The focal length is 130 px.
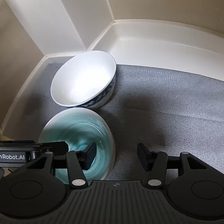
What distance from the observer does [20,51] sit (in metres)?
0.230

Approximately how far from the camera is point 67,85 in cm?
23.0

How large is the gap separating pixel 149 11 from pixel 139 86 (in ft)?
0.664

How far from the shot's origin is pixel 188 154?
0.267ft

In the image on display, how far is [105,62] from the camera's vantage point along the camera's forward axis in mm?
208

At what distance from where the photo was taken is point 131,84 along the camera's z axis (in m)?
0.233

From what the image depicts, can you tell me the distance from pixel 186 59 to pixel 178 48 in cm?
4.3

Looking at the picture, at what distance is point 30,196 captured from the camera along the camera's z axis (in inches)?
1.50

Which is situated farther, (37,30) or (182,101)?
(37,30)

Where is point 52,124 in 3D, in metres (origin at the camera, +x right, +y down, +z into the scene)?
(-0.082, 0.016, 0.164)

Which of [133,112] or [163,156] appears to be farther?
[133,112]

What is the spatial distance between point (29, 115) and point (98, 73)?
0.201 meters

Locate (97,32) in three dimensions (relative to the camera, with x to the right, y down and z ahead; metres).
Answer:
(-0.035, -0.182, 0.255)

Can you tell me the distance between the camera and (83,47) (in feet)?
0.791

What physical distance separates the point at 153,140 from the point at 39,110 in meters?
0.252

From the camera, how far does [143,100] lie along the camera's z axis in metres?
0.214

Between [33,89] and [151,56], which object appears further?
[33,89]
